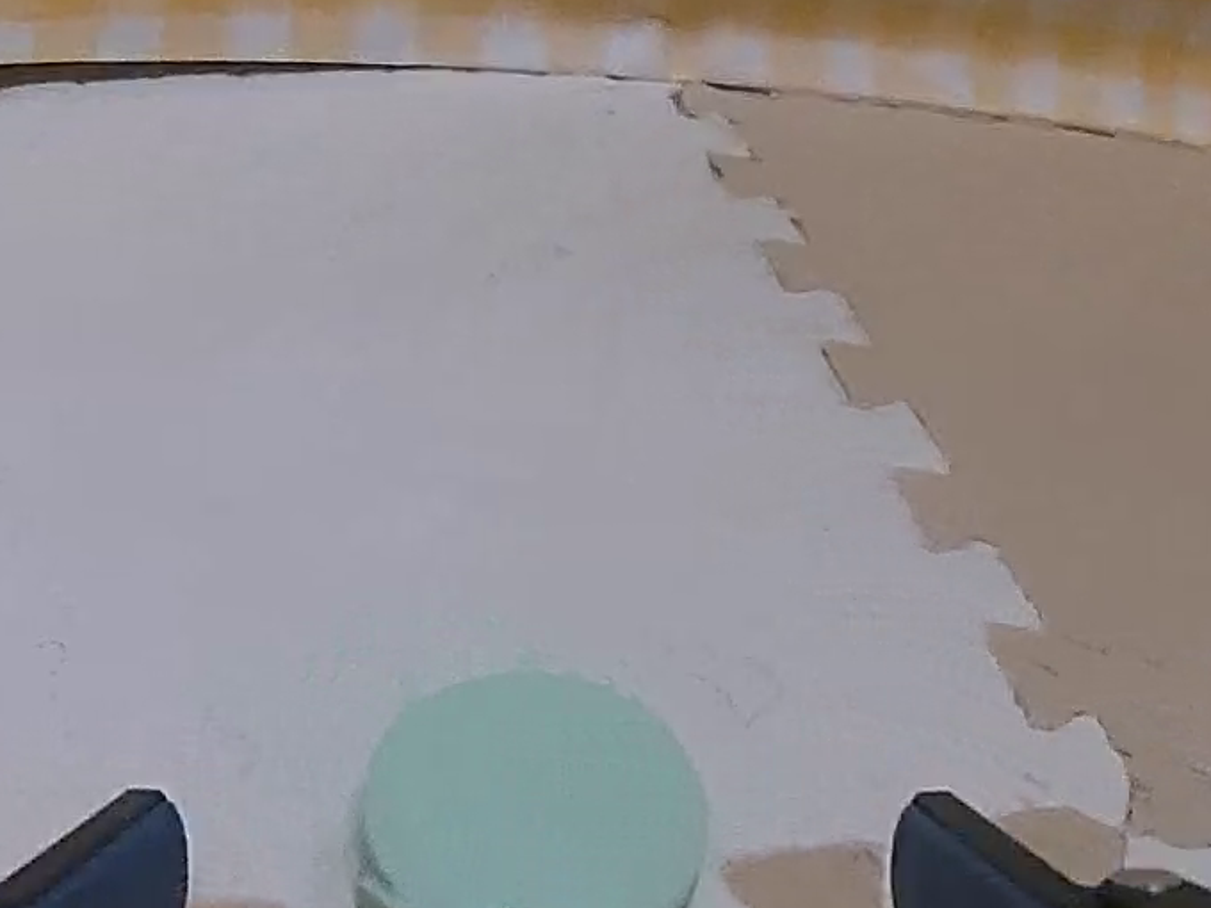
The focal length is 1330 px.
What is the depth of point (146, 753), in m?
0.201
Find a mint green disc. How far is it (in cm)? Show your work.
Location: (529, 816)
Edge pixels: (358, 834), (706, 834)
Apparent size = 706 − 358 = 348 px
Real size ≈ 5.0 cm
Distance = focal length × real size ÷ apparent size = 1330 × 5.0 ÷ 348 = 19.1 cm
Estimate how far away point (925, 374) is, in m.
0.311
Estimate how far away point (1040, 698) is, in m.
0.235
